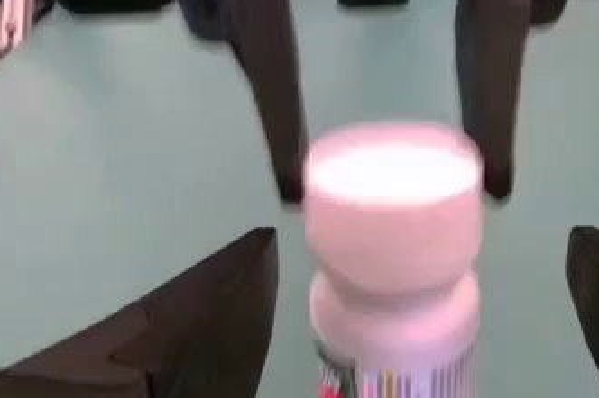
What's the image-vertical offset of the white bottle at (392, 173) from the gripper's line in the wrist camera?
0.018 meters up in the wrist view.
